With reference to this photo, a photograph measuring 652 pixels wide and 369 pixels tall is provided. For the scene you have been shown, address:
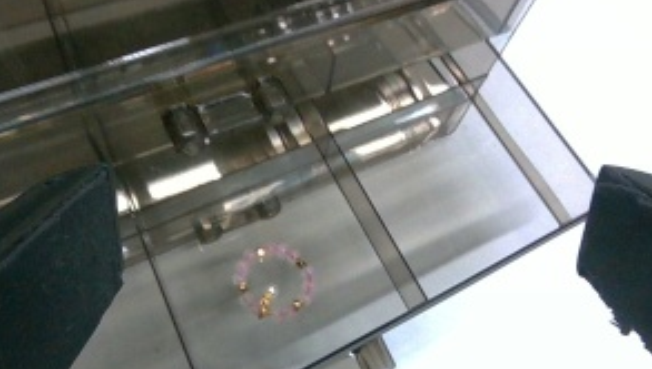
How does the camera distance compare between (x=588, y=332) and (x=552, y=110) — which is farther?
(x=552, y=110)

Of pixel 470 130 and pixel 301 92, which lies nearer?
pixel 301 92

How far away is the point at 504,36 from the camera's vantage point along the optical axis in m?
0.183

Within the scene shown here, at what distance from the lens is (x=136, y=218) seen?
7.53 inches

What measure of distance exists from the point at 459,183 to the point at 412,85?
54 millimetres

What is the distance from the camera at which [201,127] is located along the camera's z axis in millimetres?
129

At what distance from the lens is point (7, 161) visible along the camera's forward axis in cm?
11.4

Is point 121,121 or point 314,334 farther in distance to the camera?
point 314,334

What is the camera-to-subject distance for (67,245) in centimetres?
7.0

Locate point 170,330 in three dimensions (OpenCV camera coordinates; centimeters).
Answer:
(-6.0, 5.6, 18.6)

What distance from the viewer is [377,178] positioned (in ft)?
0.746

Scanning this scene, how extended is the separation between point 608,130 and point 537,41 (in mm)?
66

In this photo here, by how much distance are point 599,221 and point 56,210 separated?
0.087 m

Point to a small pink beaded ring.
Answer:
[274,283]

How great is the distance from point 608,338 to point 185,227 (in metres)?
0.183

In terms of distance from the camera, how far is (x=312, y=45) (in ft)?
0.436

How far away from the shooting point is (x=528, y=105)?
183 millimetres

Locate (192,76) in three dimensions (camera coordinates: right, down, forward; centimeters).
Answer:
(-3.4, -2.7, 12.0)
